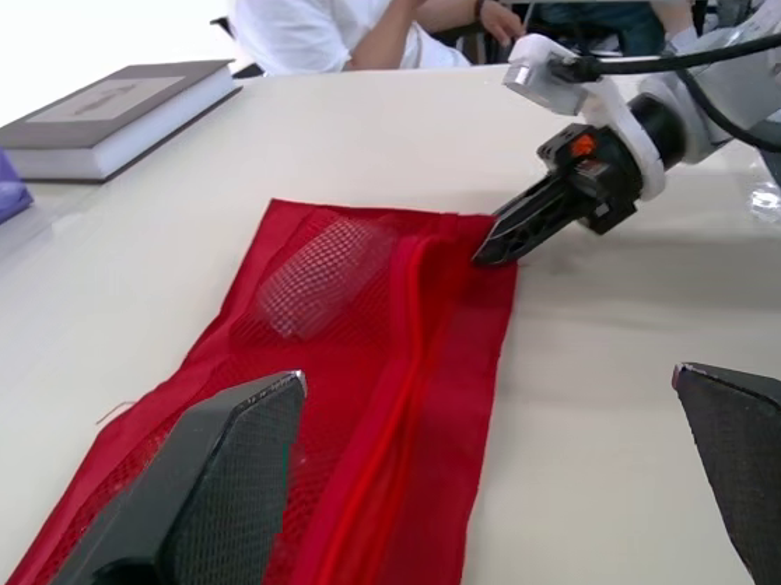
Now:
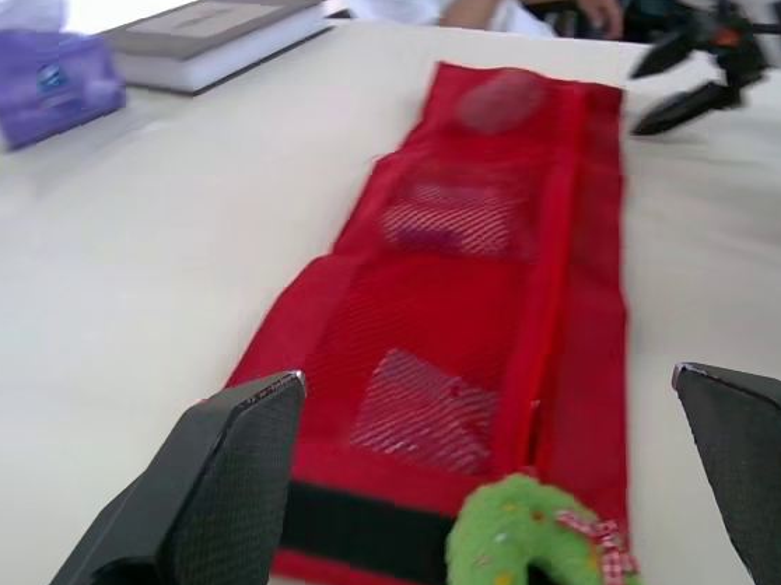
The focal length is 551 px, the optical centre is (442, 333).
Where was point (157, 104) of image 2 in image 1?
[66, 197]
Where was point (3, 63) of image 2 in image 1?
out of view
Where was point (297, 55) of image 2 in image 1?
[207, 123]
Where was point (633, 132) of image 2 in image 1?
hidden
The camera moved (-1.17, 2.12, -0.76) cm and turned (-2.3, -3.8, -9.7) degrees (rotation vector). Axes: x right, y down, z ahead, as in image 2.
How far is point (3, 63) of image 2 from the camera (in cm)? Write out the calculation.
Same point in image 1: out of view, so can't triangulate
Depth by eye ≈ 44.6 cm
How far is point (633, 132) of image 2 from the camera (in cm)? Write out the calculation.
Same point in image 1: hidden, so can't triangulate
Depth by eye ≈ 44.3 cm
